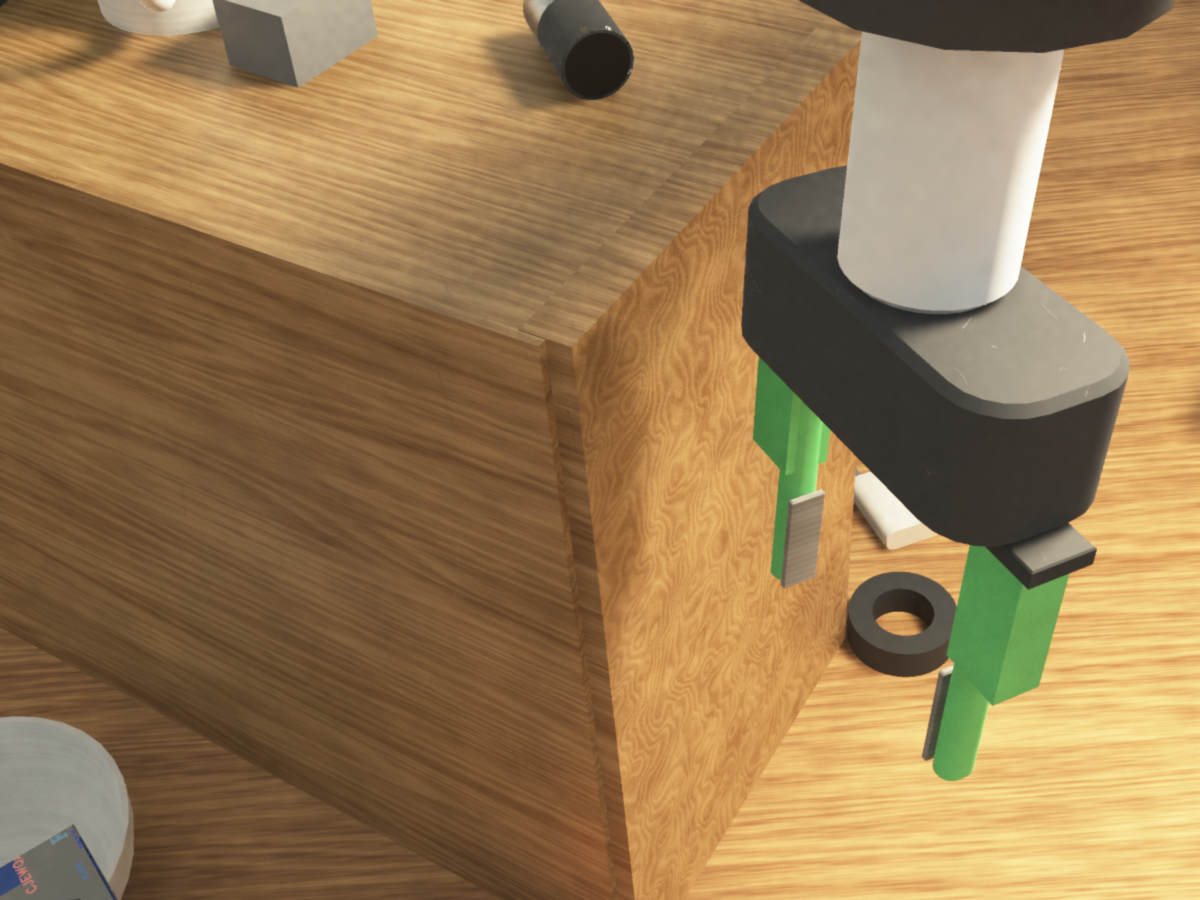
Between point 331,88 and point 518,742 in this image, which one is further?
point 518,742

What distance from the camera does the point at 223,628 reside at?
2.147 ft

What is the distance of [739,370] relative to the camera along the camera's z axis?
520 millimetres

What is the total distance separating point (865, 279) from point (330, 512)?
256mm

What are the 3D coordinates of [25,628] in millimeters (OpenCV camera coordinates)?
(-317, 99, 804)

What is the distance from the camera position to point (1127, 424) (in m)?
0.878

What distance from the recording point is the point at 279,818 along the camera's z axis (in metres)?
0.721

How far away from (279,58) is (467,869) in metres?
0.375

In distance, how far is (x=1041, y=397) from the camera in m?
0.318

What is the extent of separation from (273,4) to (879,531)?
0.455m

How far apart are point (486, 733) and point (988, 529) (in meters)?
0.292

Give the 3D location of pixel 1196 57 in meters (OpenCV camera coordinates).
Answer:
(0.484, -0.319, 1.182)

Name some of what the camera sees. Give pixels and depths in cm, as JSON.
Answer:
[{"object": "battery", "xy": [581, 45], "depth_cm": 48.7}]

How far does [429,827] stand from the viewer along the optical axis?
67.1 centimetres

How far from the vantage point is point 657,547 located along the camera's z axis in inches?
19.94

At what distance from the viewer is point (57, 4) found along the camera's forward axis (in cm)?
59.0

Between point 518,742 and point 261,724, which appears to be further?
point 261,724

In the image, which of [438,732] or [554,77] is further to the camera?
[438,732]
